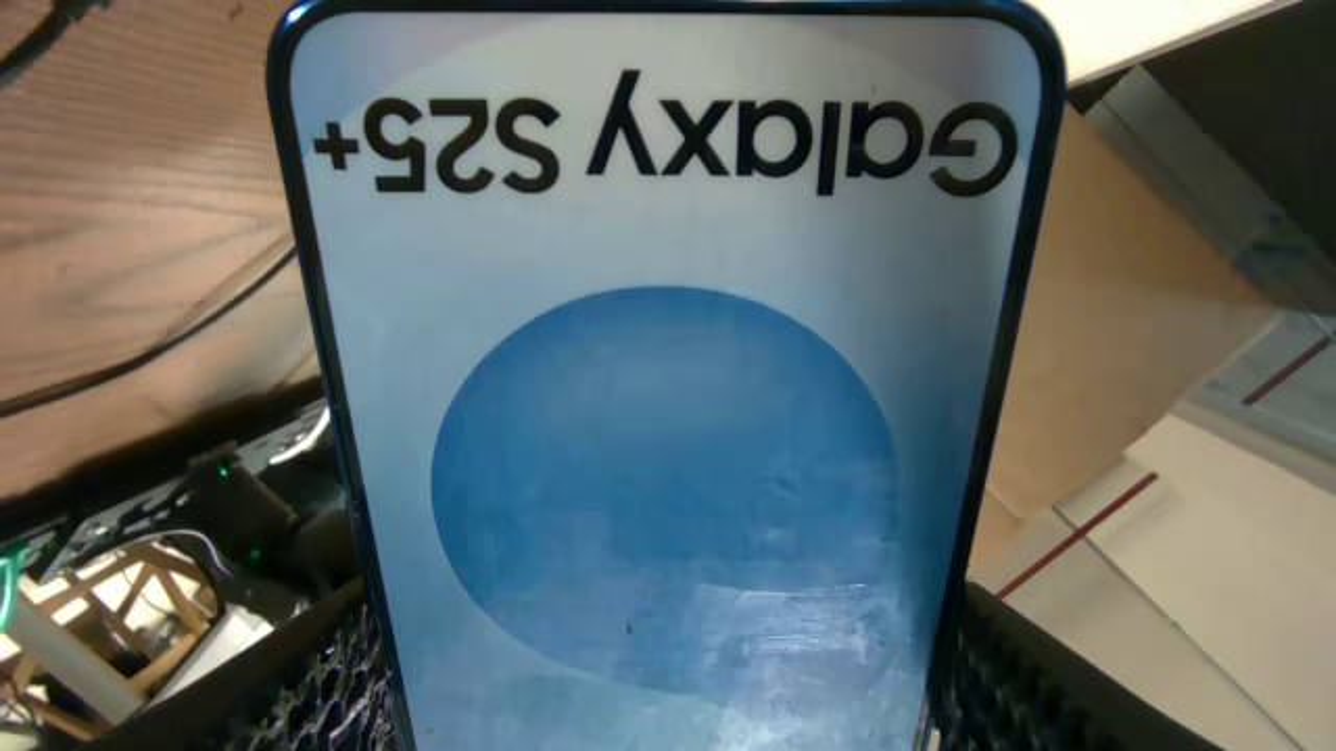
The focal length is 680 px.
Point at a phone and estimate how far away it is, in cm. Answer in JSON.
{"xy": [664, 211], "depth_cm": 6.7}
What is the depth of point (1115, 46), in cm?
67.5
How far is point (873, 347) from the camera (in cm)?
7.2
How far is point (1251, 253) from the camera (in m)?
0.87
